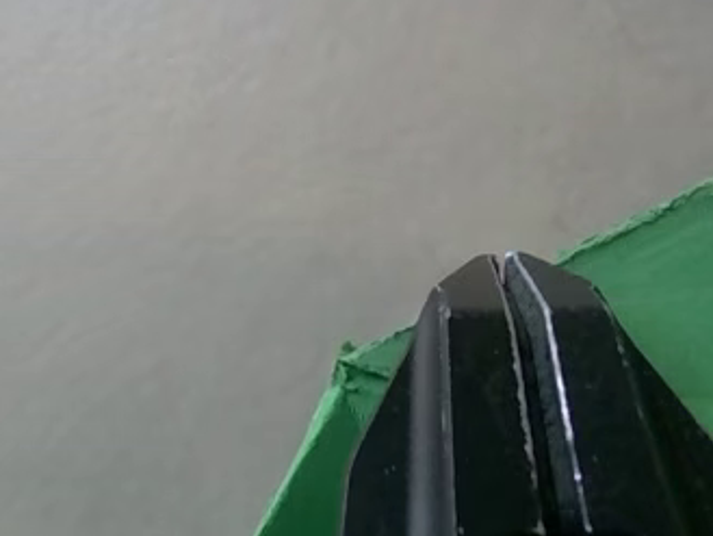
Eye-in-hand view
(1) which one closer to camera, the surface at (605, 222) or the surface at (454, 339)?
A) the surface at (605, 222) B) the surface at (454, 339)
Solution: B
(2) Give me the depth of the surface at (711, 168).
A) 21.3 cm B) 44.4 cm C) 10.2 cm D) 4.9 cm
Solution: C
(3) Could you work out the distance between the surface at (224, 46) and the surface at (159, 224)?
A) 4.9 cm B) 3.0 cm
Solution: B
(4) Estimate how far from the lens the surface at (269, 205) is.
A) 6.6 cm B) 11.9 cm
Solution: B
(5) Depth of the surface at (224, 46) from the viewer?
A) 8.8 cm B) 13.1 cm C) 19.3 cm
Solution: B
